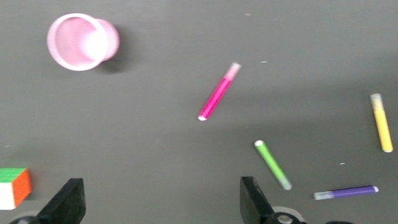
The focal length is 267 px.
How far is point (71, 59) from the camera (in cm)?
45.7
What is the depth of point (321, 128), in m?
0.556
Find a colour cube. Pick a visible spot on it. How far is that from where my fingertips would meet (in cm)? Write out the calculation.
Where the fingertips would meet: at (163, 195), depth ≈ 16.4 cm
Colour cube: at (5, 187), depth ≈ 52.3 cm
Forward = object depth − fingertip depth = 52.3 − 16.4 = 35.9 cm
Right of the fingertips ≈ -33.7 cm
Down from the fingertips ≈ 12.3 cm
Straight-line distance = √(forward² + right² + down²) = √(35.9² + (-33.7)² + 12.3²) = 50.8 cm
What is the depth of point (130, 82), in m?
0.535
